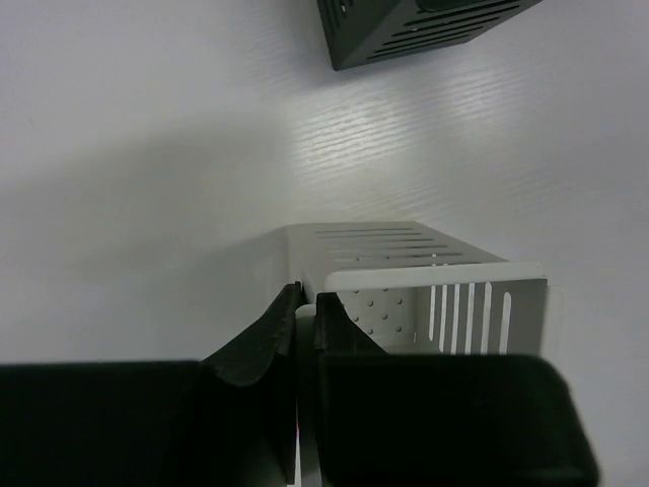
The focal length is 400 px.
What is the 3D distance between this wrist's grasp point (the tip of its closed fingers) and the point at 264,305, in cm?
8.0

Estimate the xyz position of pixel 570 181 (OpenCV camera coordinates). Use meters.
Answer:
(0.142, -0.037, 0.232)

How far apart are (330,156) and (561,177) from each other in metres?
0.14

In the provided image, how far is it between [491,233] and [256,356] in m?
0.19

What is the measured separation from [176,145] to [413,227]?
0.13 m

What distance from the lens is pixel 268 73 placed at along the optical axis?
0.646ft

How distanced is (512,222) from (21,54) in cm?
26.5

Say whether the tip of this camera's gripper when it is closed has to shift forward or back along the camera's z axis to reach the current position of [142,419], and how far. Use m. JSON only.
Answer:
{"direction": "back", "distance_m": 0.115}

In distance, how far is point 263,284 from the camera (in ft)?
0.72

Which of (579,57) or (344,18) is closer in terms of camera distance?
(344,18)

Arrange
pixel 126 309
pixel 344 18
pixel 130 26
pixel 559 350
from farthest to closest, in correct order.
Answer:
pixel 559 350 → pixel 126 309 → pixel 130 26 → pixel 344 18

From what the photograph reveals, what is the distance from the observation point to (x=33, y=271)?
201 mm

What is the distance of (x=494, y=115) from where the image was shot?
0.712ft

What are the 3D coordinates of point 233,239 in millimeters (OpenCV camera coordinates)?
(-50, -2, 212)

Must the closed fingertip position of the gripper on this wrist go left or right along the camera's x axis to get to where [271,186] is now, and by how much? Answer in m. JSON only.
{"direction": "left", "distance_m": 0.023}

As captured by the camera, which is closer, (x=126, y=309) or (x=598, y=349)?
(x=126, y=309)

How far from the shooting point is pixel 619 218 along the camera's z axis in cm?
24.1

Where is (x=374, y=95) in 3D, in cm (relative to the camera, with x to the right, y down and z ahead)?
(2.4, -7.7, 20.6)

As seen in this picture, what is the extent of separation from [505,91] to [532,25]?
0.04 metres

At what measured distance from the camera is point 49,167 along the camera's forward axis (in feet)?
0.63

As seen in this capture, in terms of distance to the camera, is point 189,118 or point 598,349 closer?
point 189,118

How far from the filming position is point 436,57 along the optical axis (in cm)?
20.6

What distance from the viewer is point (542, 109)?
220 mm

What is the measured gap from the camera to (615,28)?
21.6 centimetres

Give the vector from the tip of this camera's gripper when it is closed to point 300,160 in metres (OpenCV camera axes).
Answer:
(-0.008, -0.062, 0.059)

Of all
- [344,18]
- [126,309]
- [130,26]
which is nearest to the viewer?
[344,18]

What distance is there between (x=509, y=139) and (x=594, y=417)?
8.62 inches
